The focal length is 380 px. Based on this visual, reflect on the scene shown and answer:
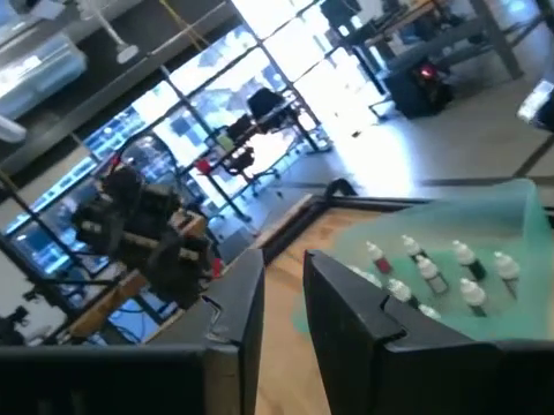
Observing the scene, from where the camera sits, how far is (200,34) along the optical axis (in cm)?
399.5

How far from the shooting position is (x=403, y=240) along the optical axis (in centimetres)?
52.7

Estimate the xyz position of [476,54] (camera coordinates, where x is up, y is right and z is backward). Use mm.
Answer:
(1287, 1668, -3231)

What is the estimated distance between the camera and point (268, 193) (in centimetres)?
427.0

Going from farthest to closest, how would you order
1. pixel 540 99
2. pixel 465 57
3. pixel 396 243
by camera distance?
1. pixel 465 57
2. pixel 396 243
3. pixel 540 99

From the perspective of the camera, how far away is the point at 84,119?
3794 millimetres

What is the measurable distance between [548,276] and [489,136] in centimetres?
254.9

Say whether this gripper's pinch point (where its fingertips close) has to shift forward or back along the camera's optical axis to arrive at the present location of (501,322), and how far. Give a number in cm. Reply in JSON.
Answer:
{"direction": "forward", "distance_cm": 24.7}

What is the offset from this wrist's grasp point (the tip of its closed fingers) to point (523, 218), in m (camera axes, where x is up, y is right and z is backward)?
(0.006, 0.261, -0.309)

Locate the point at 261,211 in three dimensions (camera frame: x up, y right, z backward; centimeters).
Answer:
(-4.1, -17.1, -396.5)

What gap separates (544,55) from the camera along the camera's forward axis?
3.012m

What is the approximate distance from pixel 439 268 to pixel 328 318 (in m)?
0.432

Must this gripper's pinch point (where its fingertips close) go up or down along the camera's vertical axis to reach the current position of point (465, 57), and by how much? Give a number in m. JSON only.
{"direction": "up", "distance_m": 1.308}

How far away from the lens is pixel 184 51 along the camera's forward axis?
398.1 cm

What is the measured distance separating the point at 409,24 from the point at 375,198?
131.19 inches

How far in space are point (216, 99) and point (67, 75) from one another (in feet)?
4.986

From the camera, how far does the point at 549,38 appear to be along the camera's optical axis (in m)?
3.194

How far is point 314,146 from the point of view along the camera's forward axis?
444.7 centimetres

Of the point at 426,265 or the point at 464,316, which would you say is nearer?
the point at 464,316

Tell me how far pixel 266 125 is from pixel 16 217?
270.7 cm

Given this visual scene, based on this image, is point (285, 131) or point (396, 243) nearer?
point (396, 243)

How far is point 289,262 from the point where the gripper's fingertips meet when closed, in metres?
0.660

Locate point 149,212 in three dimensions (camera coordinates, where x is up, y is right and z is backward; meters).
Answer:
(-0.008, -0.193, -0.557)

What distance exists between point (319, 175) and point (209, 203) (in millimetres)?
1228

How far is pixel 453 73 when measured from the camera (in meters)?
3.601

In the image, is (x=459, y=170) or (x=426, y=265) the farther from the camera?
(x=459, y=170)

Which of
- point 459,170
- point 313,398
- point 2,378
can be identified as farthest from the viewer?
point 459,170
